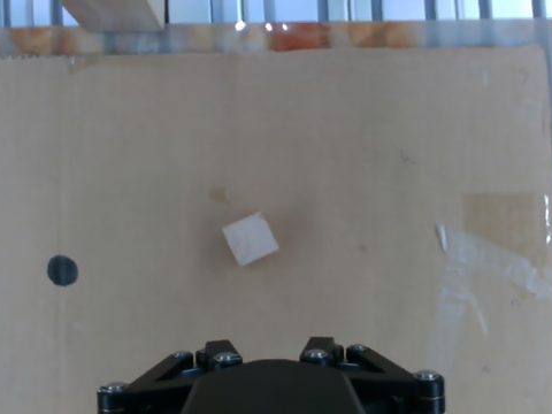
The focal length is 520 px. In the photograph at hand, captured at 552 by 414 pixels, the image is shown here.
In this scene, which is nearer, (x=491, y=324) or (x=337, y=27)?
(x=491, y=324)

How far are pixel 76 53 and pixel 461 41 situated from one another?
286 millimetres

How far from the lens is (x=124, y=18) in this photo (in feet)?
1.212

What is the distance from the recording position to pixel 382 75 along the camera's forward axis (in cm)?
38.1

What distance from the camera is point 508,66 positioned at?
1.247 ft

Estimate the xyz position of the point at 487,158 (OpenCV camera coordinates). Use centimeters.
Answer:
(15.1, -3.5, 37.4)

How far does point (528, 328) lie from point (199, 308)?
23.2 cm

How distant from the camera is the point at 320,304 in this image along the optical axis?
0.368 m

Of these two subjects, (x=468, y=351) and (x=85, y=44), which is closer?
(x=468, y=351)

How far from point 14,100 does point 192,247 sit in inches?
6.70

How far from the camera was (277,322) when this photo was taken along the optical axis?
368 mm

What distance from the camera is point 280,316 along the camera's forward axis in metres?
0.368

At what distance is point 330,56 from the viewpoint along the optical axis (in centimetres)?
38.3

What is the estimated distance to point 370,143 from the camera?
1.234 ft

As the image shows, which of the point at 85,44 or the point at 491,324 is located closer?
the point at 491,324

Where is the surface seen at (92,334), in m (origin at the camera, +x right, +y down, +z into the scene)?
(-0.130, 0.090, 0.369)

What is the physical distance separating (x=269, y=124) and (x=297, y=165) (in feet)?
0.117

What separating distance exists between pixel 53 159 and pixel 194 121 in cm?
10.6

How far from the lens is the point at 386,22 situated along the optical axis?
389 millimetres

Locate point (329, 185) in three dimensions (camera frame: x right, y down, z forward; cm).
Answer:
(3.9, -1.5, 37.4)

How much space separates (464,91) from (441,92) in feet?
0.054
